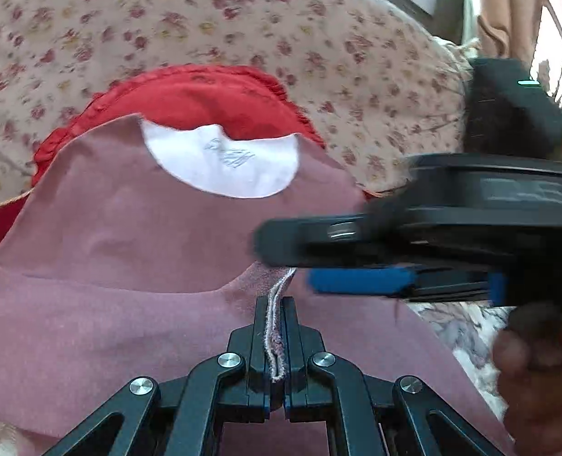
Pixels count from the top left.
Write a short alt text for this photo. A black gripper holds up a fold of a dusty pink garment draped in front of a cushion and floral upholstery.
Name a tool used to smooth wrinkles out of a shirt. A clothes iron
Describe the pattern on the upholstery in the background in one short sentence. It has small, dark pinkish flowers scattered over a pale beige background.
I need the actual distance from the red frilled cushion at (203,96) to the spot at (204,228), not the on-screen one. about 0.164 m
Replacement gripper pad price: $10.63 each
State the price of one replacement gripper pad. $10.63
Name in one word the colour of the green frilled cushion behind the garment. Red
